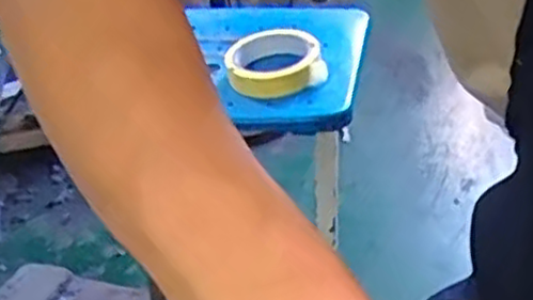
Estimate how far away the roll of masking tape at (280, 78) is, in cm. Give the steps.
Edge pixels: (225, 65), (327, 65)
True size ≈ 10.5 cm
Size in pixels = 327 - 225 = 102 px
Focal length ≈ 770 px
Distance = focal length · true size / size in pixels = 770 · 10.5 / 102 = 79.3 cm
